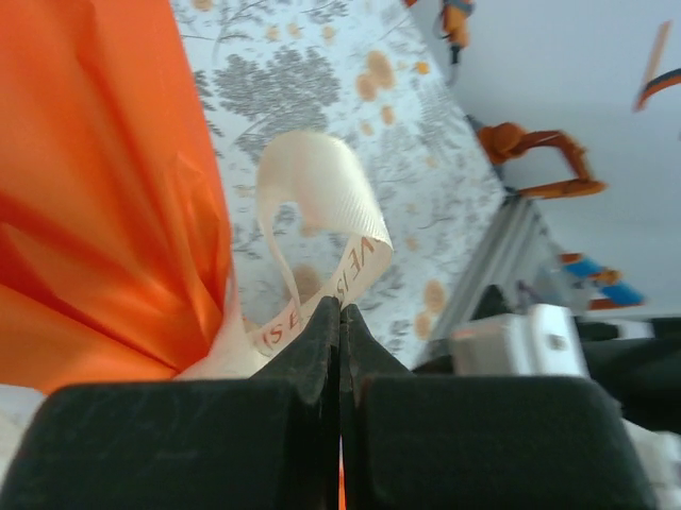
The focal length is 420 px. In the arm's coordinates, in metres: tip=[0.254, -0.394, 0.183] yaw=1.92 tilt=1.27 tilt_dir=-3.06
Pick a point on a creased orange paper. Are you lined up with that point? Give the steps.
Creased orange paper: at (114, 228)
Spot straight below the gripper: (188, 339)
Gap right in the picture ≈ -0.052 m
Gap up in the picture ≈ 0.061 m
Picture right, in the arm's axes = (cos(yaw), sin(yaw)) = (cos(1.92), sin(1.92)) = (-0.342, 0.940)
Picture up, in the arm's axes = (-sin(yaw), cos(yaw)) = (-0.940, -0.342)
Move = gap right × picture right + gap up × picture up = -0.052 × (-0.342, 0.940) + 0.061 × (-0.940, -0.342) = (-0.040, -0.070) m
New position = tip + move = (0.254, -0.394) + (-0.040, -0.070) = (0.214, -0.464) m
Distance to move = √((-0.040)² + (-0.070)²) = 0.081 m
Lined up (within 0.02 m)? 0.081 ≥ 0.02, so no
